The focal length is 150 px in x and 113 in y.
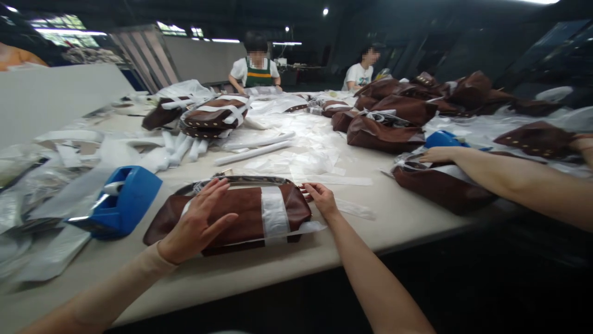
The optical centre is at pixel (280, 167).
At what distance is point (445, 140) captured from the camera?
67.2 centimetres

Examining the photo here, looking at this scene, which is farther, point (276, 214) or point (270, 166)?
point (270, 166)

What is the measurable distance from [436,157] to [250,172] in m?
0.595

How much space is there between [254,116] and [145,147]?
2.161 ft

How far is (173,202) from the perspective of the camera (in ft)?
1.149

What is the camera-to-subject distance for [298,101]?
1.032 meters

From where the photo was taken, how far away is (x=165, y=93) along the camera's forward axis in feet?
3.587

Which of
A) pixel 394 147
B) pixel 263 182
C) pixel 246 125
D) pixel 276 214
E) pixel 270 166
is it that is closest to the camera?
pixel 276 214

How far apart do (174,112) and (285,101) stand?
705 millimetres

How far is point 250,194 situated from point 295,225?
0.141 meters

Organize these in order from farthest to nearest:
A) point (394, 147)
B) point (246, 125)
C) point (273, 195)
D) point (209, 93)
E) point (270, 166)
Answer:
point (209, 93) → point (246, 125) → point (394, 147) → point (270, 166) → point (273, 195)

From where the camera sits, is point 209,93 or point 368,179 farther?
point 209,93

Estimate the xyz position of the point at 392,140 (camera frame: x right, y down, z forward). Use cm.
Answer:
(45.4, -14.7, 60.3)

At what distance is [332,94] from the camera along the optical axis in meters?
1.584

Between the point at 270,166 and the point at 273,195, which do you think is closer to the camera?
the point at 273,195

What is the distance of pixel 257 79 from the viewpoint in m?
1.478

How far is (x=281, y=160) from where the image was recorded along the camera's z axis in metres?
0.580

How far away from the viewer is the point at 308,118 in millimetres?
957

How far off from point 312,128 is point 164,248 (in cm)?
85.2

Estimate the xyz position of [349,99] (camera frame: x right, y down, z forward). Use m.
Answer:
(0.614, -0.809, 1.331)

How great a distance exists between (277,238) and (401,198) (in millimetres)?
396

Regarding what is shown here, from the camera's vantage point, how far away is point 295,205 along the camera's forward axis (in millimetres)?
350

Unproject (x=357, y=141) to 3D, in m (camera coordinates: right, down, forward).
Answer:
(0.347, -0.156, 0.668)
